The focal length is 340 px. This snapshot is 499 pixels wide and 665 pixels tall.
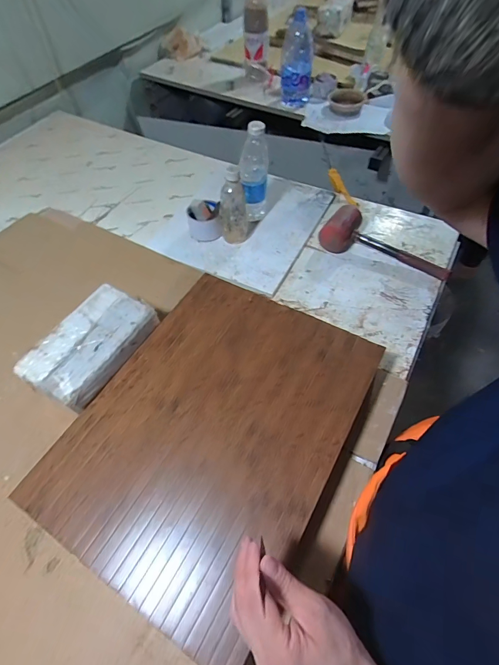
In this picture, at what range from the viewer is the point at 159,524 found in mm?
433

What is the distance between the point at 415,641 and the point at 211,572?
221 mm

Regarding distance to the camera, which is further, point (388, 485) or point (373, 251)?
point (373, 251)

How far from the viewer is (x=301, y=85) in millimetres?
1127

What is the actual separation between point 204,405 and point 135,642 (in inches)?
11.47

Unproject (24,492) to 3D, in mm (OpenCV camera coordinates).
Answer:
(-300, 215, 464)

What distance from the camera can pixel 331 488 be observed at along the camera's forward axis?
19.68 inches

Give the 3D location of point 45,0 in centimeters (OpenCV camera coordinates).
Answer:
(-56.7, -92.3, 98.7)

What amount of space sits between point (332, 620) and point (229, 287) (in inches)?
19.95

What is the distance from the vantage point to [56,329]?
56.1 cm

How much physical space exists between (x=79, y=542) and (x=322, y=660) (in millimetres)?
314

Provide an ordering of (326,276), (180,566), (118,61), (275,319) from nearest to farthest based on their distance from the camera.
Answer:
(180,566) < (275,319) < (326,276) < (118,61)

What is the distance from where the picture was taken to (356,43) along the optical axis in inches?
51.07

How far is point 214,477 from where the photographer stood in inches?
17.93

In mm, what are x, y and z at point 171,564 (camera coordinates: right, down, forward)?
(-93, 277, 408)

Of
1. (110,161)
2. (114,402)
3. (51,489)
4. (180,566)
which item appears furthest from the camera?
(110,161)

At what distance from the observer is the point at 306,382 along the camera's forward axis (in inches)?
20.61

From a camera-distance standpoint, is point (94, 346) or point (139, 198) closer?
point (94, 346)

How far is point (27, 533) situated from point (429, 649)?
1.685ft

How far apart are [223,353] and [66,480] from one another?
0.282 meters

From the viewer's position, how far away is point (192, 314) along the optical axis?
0.615 meters

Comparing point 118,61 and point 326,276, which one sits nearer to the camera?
point 326,276

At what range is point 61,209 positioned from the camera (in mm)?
905
